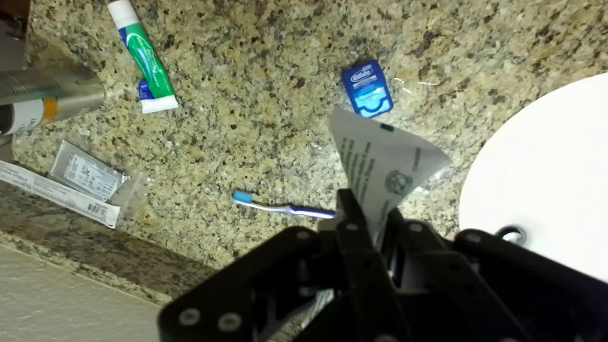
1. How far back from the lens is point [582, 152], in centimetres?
39.3 cm
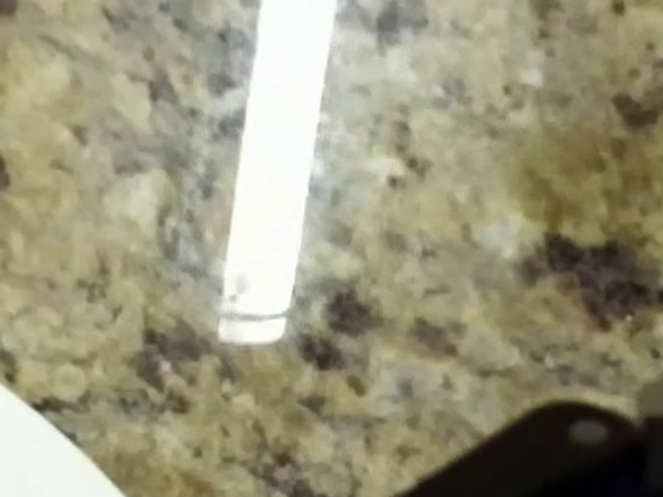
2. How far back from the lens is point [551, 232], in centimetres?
20.2 cm
